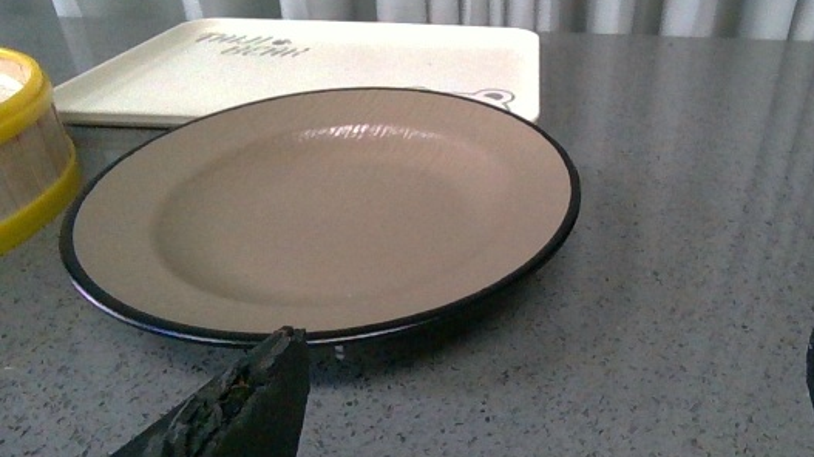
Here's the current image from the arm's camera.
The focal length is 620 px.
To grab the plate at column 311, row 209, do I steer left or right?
left

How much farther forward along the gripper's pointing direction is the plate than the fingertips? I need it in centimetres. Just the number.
20.1

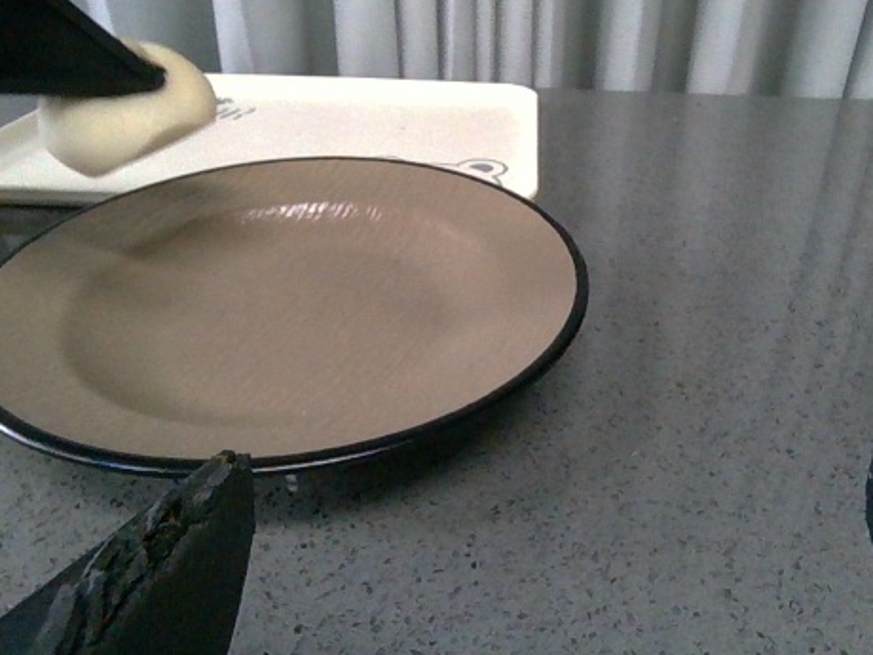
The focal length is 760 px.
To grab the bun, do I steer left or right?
left

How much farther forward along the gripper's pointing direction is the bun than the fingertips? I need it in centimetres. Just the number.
21.3

